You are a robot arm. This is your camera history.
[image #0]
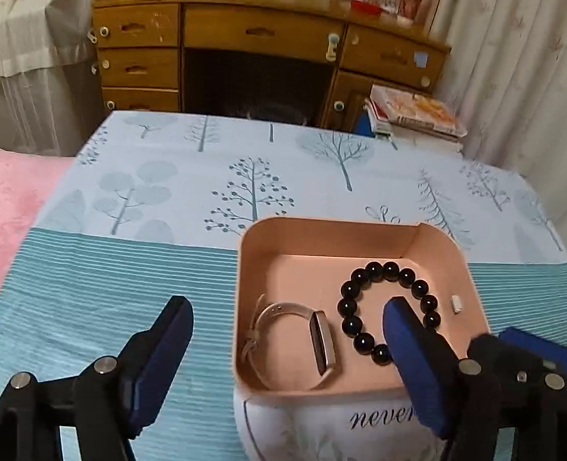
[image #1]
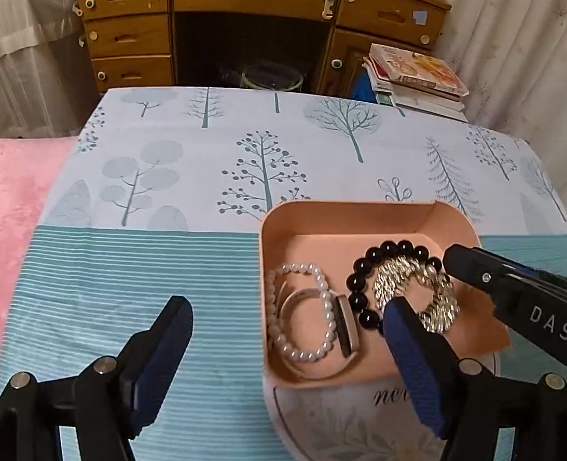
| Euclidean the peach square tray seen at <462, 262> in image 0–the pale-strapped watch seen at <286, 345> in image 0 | 151mm |
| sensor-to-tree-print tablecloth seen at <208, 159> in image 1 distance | 303mm |
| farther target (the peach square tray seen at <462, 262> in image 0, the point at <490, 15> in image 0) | the point at <490, 15> in image 0 |
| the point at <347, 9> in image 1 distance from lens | 762mm |
